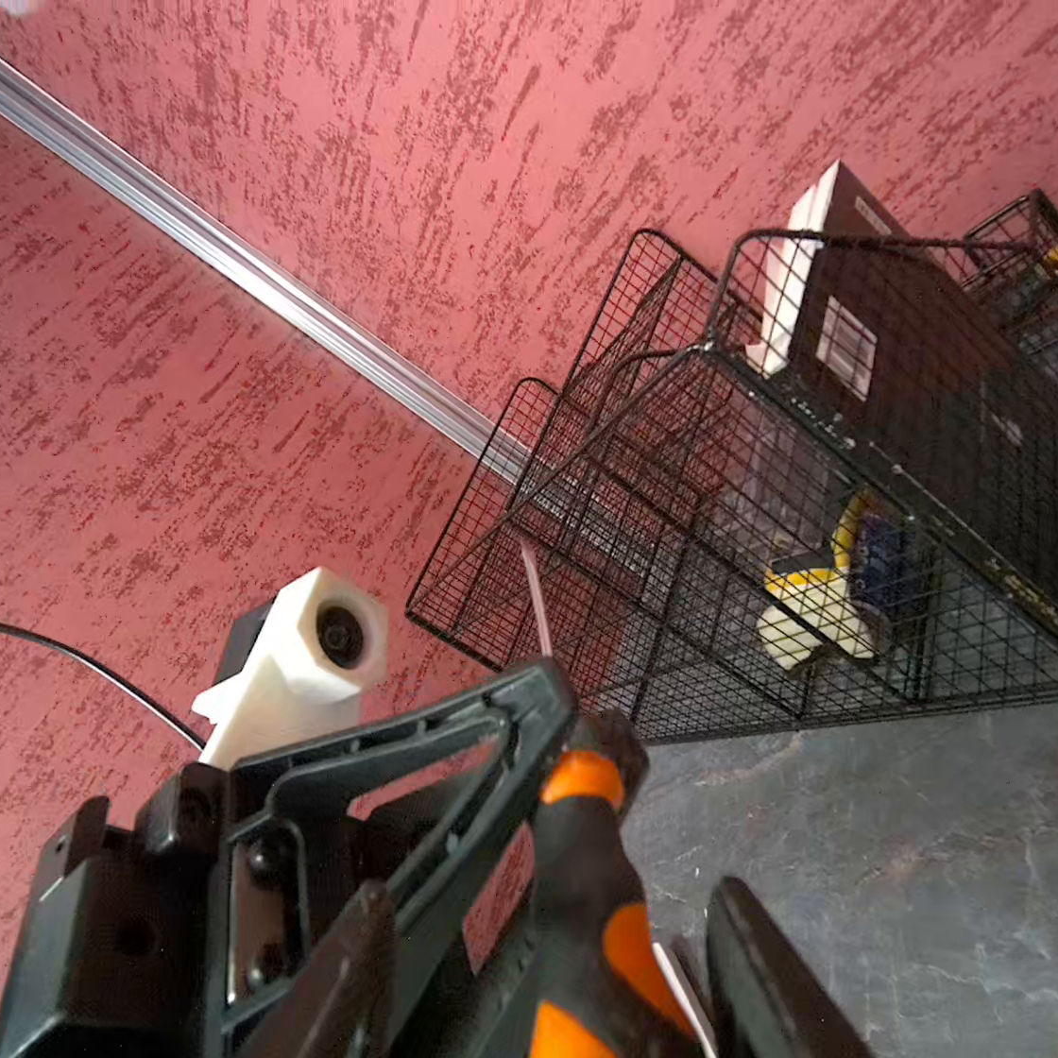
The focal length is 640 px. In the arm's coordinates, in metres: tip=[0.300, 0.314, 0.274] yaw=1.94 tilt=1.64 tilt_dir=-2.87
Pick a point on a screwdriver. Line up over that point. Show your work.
Screwdriver: at (588, 982)
Spot straight below the gripper: (554, 926)
Error right in the image ≈ 0.003 m
Error up in the image ≈ -0.010 m
Image right, in the arm's axes = (cos(yaw), sin(yaw)) = (cos(1.94), sin(1.94)) = (-0.361, 0.933)
Image up, in the arm's axes = (-sin(yaw), cos(yaw)) = (-0.933, -0.361)
Move = error right × image right + error up × image up = 0.003 × (-0.361, 0.933) + (-0.010) × (-0.933, -0.361) = (0.008, 0.006) m
New position = tip + move = (0.300, 0.314) + (0.008, 0.006) = (0.308, 0.320) m
Distance to move = √(0.008² + 0.006²) = 0.010 m
Lined up already (within 0.02 m)? 0.010 < 0.02, so yes
